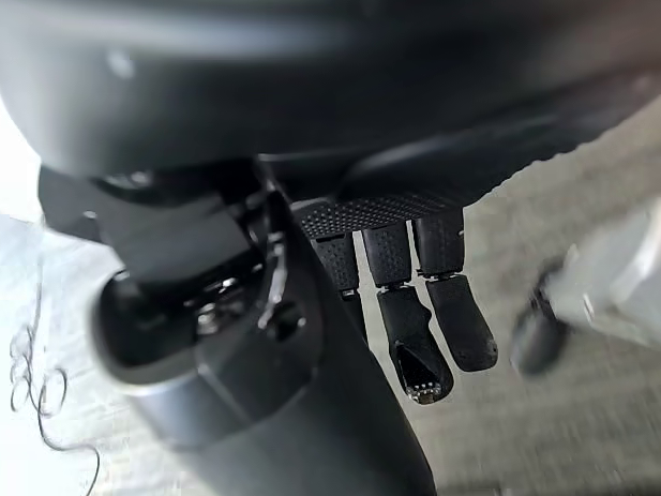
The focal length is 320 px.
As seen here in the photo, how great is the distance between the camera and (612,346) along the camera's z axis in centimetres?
50.3

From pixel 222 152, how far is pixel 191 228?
0.044 feet

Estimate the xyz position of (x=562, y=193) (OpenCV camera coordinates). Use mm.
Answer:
(413, -97, 576)

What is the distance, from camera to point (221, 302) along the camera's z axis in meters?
0.055

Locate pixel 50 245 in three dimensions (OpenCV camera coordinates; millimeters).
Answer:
(-1279, -8, 1501)

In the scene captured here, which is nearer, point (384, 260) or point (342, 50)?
point (342, 50)

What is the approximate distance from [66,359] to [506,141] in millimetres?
1637

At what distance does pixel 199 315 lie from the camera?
0.054m

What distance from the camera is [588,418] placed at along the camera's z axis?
498 millimetres

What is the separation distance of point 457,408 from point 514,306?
0.211 m

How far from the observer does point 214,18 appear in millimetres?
42

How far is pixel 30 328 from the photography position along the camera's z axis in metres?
1.437

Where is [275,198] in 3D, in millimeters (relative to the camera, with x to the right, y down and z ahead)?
(-10, -9, 62)

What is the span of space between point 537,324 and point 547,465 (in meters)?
0.224

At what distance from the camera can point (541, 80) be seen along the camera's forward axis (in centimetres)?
5.7

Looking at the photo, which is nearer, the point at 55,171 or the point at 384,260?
the point at 55,171

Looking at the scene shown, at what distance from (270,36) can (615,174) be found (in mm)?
710

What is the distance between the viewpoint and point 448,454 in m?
0.568

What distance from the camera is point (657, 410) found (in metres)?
0.465

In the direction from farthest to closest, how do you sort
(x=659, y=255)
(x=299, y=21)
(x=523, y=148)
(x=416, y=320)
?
1. (x=659, y=255)
2. (x=416, y=320)
3. (x=523, y=148)
4. (x=299, y=21)

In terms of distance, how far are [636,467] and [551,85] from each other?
0.682 meters

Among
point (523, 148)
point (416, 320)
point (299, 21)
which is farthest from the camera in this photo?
point (416, 320)

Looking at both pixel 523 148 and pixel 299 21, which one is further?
pixel 523 148
